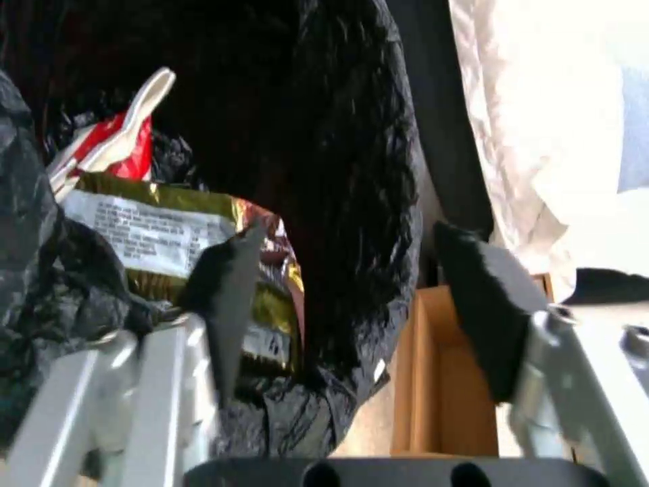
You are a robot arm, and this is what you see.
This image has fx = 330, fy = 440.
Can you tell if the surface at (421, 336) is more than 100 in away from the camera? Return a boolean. False
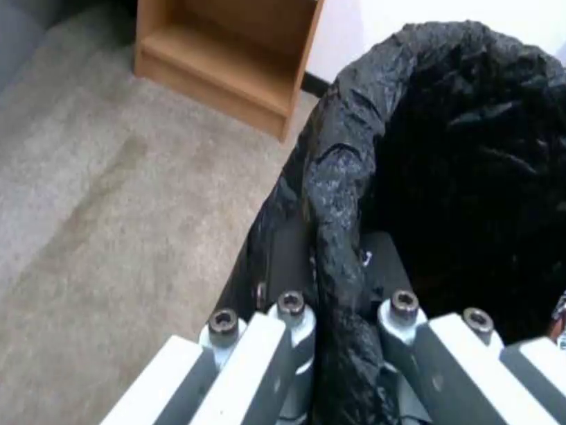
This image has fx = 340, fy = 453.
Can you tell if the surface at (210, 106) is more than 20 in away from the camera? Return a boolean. True
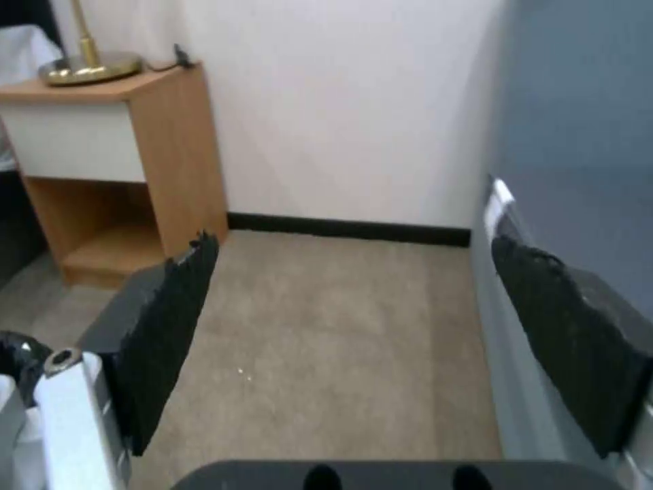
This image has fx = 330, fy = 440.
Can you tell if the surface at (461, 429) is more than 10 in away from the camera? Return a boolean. True
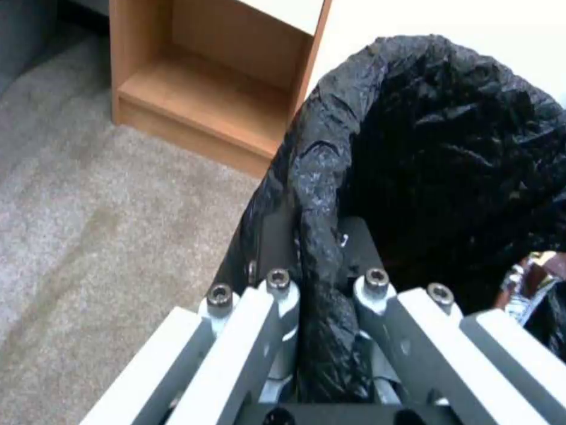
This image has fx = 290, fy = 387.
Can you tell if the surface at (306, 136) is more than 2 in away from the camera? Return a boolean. True
